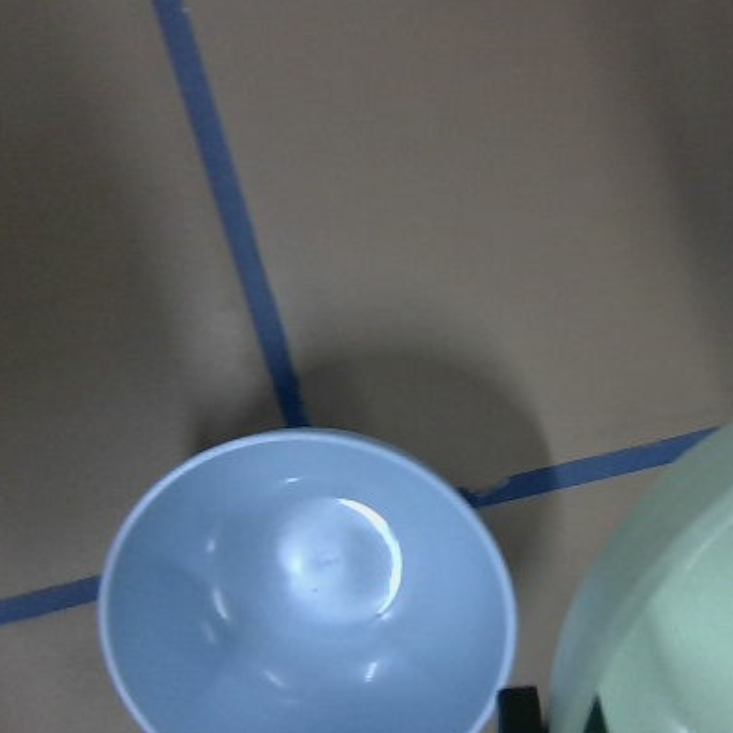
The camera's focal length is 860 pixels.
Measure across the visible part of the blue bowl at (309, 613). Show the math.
Real span ≈ 13.3 cm
Edges: (100, 616), (514, 616)
Apparent span = 514 − 100 = 414 px
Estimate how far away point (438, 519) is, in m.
0.305
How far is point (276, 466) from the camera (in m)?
0.297
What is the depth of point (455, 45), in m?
0.285
